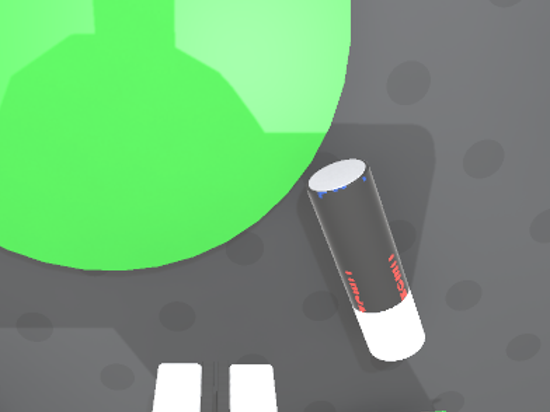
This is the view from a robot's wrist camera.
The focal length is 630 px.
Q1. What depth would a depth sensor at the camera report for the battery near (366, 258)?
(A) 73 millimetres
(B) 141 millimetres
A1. B

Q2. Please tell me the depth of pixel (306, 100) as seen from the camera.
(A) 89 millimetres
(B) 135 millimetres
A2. B

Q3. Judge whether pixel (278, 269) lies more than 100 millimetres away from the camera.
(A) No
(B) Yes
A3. B

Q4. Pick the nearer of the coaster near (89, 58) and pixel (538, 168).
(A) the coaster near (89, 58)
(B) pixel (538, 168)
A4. A

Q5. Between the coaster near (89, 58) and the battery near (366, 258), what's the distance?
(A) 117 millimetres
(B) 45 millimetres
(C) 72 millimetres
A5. C

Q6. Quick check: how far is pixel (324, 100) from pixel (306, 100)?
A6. 4 millimetres

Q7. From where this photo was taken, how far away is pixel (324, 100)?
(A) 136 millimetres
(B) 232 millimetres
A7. A

